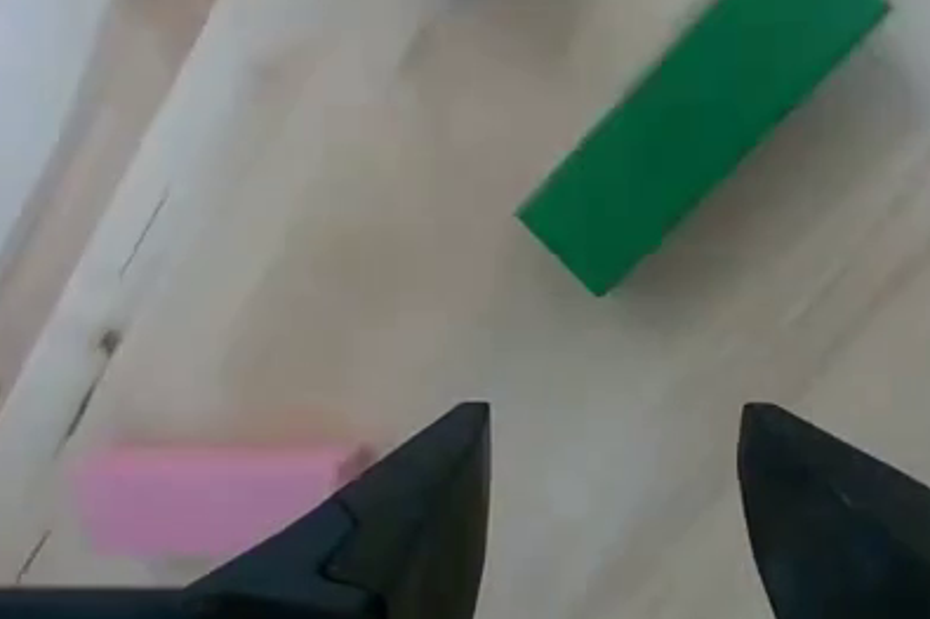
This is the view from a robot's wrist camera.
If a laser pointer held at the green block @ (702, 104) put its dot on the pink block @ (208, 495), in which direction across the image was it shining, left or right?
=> left
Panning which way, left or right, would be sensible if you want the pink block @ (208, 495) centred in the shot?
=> left
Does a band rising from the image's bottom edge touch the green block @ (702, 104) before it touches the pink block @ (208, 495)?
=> no
